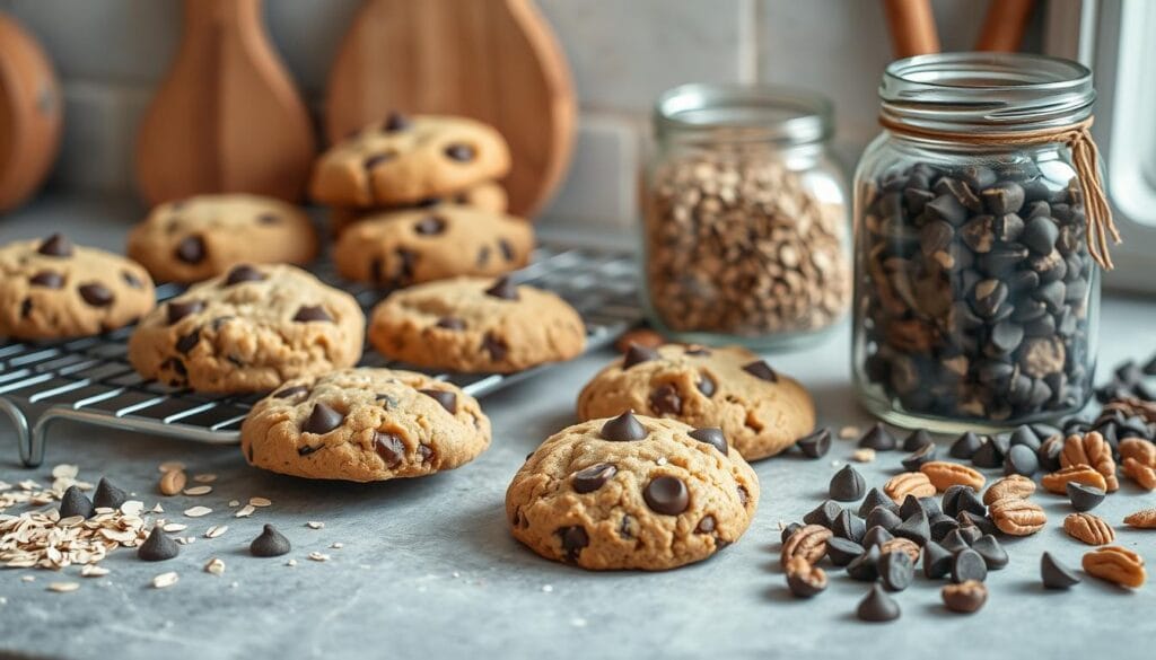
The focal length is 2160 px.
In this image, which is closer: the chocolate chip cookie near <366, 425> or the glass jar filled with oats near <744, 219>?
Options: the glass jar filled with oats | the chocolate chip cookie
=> the chocolate chip cookie
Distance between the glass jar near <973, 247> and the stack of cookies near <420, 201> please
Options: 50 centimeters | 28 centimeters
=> 28 centimeters
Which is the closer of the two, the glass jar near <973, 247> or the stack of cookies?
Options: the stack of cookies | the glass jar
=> the glass jar
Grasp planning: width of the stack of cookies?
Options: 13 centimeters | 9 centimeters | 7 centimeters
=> 9 centimeters
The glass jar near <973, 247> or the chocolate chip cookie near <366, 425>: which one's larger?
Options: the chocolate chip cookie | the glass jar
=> the glass jar
